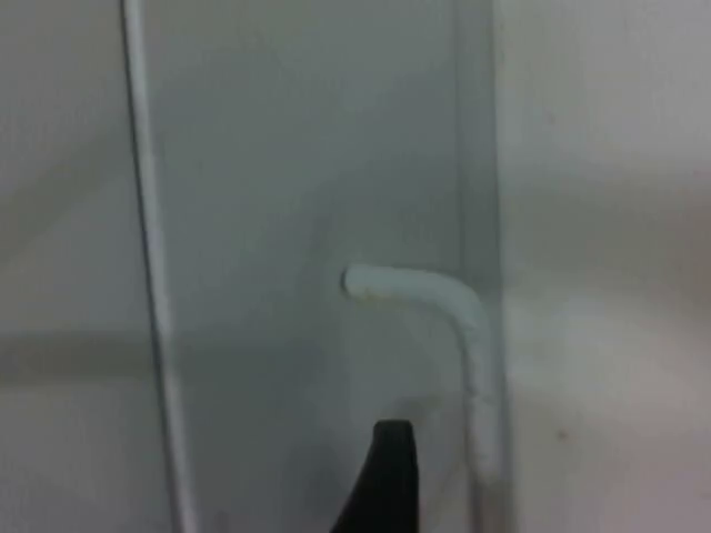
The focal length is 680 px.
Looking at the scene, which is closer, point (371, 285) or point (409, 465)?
point (409, 465)

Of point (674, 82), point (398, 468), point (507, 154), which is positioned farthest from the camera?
point (507, 154)

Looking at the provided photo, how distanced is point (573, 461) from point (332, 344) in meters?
0.06

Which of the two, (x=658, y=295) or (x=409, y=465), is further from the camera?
(x=658, y=295)

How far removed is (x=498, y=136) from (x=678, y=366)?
6.4cm

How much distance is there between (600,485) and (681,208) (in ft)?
0.21

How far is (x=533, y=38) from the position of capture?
0.15 metres

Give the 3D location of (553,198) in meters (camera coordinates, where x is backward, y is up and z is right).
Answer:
(-0.154, 0.018, 0.044)

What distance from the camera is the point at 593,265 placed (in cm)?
14.9

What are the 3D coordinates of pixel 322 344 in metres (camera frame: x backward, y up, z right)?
(-0.139, -0.014, -0.008)

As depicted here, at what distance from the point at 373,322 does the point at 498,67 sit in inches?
2.64

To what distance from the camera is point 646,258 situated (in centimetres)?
14.2

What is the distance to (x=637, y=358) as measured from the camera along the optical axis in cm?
14.6

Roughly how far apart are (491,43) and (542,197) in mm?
37

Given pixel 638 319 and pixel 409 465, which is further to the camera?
pixel 638 319

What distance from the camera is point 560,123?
152 millimetres

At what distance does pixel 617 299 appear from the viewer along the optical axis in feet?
0.48

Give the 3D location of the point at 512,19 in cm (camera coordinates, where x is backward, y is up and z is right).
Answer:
(-15.6, 5.9, 3.5)

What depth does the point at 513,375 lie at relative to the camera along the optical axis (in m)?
0.17

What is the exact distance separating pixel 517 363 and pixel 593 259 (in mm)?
32

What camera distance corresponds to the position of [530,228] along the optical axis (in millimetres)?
159

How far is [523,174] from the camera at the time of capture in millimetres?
159

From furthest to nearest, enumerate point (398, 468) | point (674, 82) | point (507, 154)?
point (507, 154) → point (674, 82) → point (398, 468)
